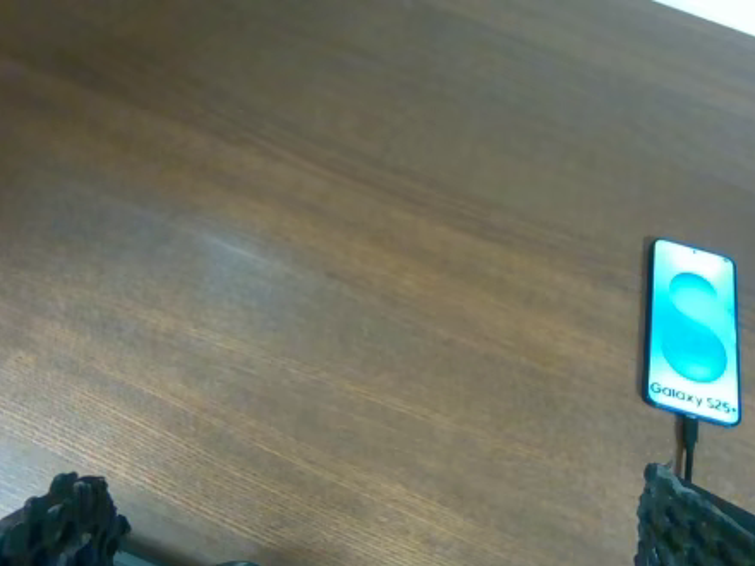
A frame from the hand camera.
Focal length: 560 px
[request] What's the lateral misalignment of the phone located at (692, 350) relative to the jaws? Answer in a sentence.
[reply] The side offset from the fingertips to the phone located at (692, 350) works out to 25.0 cm right.
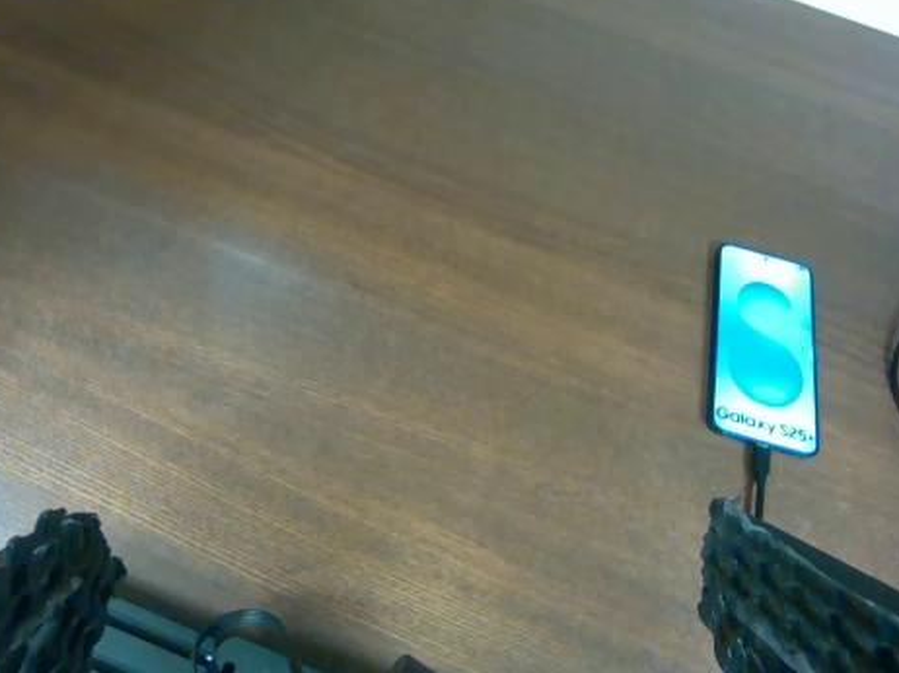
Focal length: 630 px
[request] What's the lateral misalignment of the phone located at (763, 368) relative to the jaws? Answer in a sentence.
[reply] The side offset from the fingertips to the phone located at (763, 368) works out to 25.0 cm right.
